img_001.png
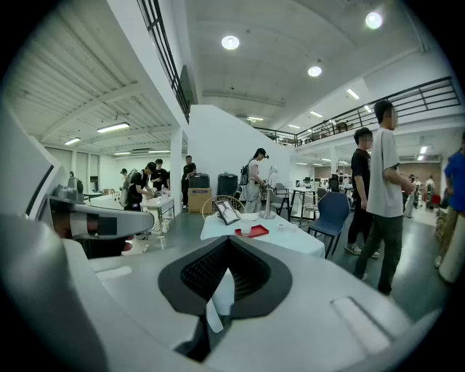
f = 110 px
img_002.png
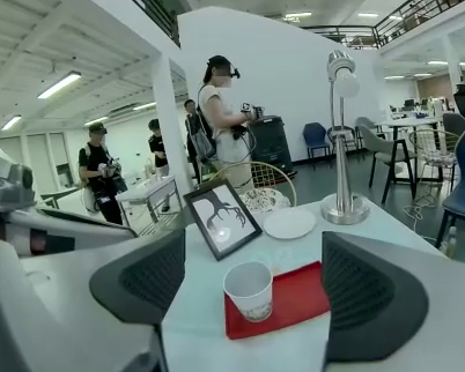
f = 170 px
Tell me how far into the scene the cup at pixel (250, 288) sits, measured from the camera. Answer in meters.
0.28

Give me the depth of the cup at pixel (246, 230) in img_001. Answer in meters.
0.59

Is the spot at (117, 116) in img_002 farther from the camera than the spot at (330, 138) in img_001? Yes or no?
Yes.

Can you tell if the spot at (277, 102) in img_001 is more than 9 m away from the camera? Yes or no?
No.

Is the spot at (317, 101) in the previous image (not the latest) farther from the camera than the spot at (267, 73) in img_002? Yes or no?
Yes.

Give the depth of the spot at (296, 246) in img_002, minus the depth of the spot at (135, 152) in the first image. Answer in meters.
-3.87

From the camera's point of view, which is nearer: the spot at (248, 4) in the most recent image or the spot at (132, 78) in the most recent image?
spot at (132, 78) in the most recent image

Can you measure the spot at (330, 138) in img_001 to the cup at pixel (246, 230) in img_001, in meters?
4.90

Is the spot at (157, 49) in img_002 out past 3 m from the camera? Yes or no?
No.

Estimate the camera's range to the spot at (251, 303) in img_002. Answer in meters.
0.23

